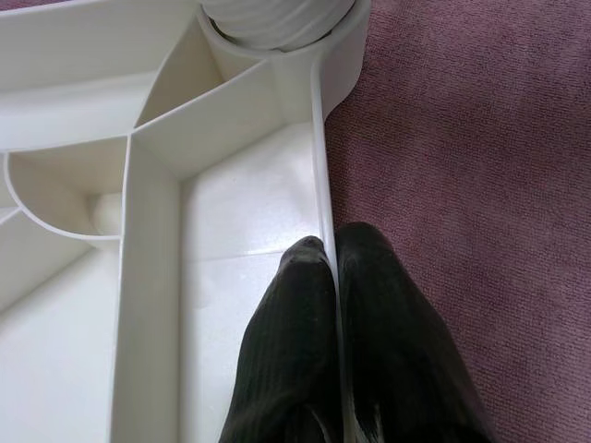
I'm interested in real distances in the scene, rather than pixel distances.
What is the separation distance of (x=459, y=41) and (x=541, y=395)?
13.0 centimetres

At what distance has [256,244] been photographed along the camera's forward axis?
0.134m

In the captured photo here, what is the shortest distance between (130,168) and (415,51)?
0.390ft

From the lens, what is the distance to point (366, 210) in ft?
0.433

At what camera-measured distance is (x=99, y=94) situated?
6.66 inches

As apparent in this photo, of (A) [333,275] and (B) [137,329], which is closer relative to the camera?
(A) [333,275]

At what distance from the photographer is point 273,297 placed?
69mm

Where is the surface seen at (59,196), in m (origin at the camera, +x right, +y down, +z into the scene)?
(-0.091, -0.009, 0.138)

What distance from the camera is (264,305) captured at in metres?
0.069

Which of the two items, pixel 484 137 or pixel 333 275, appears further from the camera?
pixel 484 137

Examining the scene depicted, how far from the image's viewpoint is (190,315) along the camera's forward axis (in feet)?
0.423

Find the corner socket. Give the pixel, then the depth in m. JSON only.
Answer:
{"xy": [278, 24], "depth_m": 0.111}

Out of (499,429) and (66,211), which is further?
(66,211)

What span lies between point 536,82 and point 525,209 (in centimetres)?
5.2

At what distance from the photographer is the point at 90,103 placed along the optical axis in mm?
169

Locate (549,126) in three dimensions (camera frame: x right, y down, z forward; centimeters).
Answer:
(9.0, -3.4, 13.3)

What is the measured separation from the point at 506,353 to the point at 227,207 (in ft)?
0.346

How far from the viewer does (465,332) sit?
0.115 metres
